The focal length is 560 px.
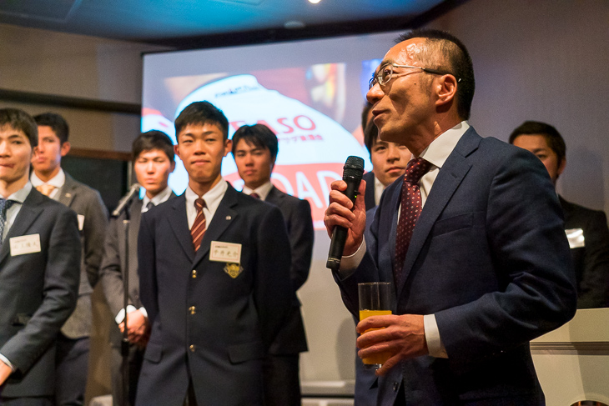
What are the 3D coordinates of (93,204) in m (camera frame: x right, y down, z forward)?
(-1.41, 0.01, 3.75)

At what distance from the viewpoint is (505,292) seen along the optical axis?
1.24m

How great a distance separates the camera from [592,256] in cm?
312

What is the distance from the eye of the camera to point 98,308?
5.10 m

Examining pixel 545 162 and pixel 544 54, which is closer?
pixel 545 162

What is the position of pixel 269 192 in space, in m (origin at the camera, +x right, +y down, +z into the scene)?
(-0.21, -0.07, 3.47)

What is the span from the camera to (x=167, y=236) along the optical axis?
2.44m

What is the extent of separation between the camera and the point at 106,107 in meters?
5.51

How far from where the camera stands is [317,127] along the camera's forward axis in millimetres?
4793

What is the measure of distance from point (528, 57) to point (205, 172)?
9.01 feet

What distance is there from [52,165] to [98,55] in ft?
6.56

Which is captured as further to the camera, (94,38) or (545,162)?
(94,38)

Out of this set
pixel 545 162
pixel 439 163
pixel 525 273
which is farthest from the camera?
pixel 545 162

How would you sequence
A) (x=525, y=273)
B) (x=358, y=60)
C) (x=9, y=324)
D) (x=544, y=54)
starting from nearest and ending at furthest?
1. (x=525, y=273)
2. (x=9, y=324)
3. (x=544, y=54)
4. (x=358, y=60)

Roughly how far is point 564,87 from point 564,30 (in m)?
0.39

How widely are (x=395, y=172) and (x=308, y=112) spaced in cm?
232

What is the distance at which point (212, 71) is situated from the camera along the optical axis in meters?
5.12

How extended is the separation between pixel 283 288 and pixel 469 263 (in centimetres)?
124

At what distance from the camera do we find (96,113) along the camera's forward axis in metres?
5.52

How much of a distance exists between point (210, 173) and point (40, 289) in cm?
96

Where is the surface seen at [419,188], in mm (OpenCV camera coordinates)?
(310, -38, 1518)

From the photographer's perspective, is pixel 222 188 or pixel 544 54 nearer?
pixel 222 188

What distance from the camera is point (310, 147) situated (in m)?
4.75
